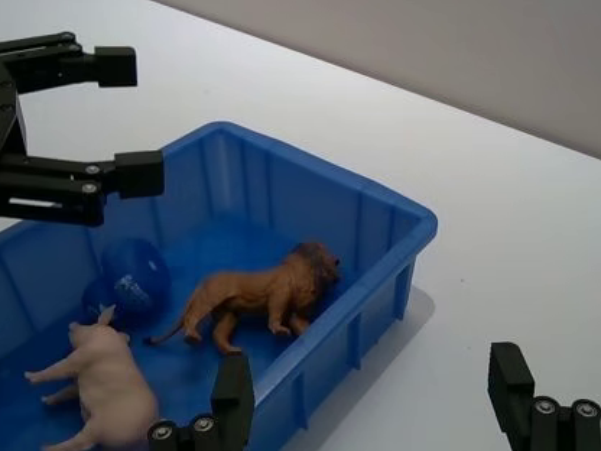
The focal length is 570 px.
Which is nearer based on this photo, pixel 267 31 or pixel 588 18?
pixel 588 18

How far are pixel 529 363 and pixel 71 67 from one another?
29.3cm

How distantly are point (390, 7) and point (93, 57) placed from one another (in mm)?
373

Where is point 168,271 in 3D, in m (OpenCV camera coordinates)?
(-0.081, 0.028, 0.360)

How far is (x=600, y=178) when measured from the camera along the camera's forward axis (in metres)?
0.471

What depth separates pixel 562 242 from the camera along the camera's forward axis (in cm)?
40.9

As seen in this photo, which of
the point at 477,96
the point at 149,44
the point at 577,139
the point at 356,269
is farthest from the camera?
the point at 149,44

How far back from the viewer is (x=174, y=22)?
2.374 feet

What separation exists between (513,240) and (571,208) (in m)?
0.070

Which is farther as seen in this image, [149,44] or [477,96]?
[149,44]

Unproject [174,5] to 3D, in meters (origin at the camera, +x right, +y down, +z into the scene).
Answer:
(-0.167, -0.293, 0.769)

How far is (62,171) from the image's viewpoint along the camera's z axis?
8.81 inches

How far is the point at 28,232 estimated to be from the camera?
1.034 ft

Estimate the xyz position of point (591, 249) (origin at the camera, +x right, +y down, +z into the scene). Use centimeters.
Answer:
(21.5, 1.8, 40.1)

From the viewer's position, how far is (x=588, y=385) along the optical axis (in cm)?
31.4

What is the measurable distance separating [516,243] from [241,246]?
0.200 m

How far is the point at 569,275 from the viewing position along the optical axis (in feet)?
1.254

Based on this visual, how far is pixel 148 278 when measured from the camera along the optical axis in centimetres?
34.4

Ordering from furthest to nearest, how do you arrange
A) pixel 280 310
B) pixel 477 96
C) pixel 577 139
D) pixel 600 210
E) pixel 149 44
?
pixel 149 44 > pixel 477 96 > pixel 577 139 > pixel 600 210 > pixel 280 310

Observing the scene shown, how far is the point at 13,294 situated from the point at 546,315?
315mm

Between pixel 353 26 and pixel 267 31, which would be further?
pixel 267 31

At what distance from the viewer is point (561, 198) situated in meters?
0.448

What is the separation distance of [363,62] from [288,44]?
0.348 ft
